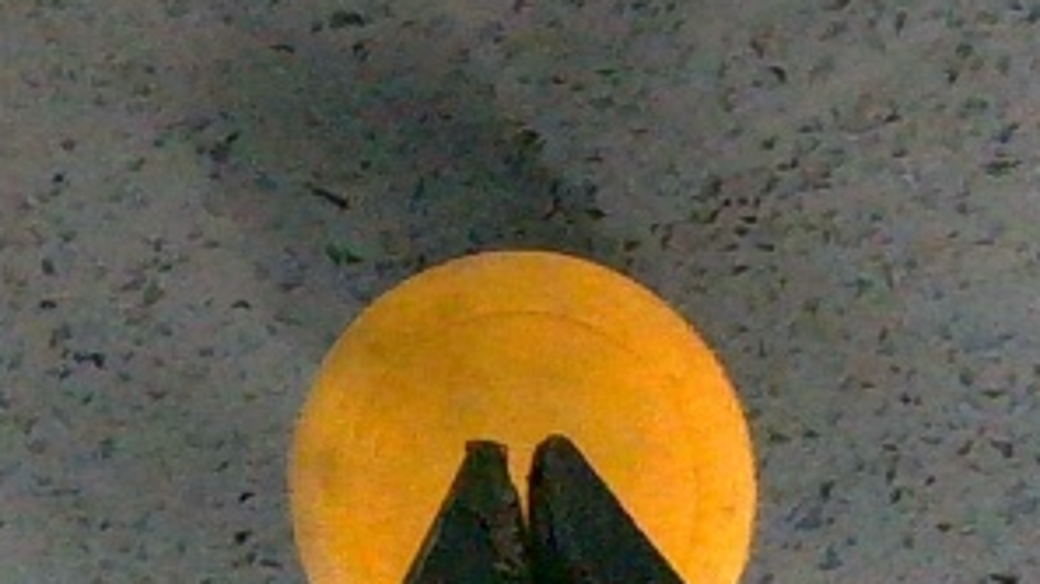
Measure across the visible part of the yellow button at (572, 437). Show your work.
Physical size ≈ 3.8 cm
Opposite edges: (291, 465), (744, 421)
Apparent size = √((744 - 291)² + (465 - 421)²) = 455 px
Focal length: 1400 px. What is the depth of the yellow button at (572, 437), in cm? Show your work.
Distance from the camera = focal length · physical size / apparent size = 1400 · 3.8 / 455 = 11.7 cm
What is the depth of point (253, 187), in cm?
18.2
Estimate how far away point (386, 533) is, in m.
0.11
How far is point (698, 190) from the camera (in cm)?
18.1
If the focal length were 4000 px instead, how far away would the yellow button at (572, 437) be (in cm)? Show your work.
Distance from the camera = focal length · physical size / apparent size = 4000 · 3.8 / 455 = 33.4 cm
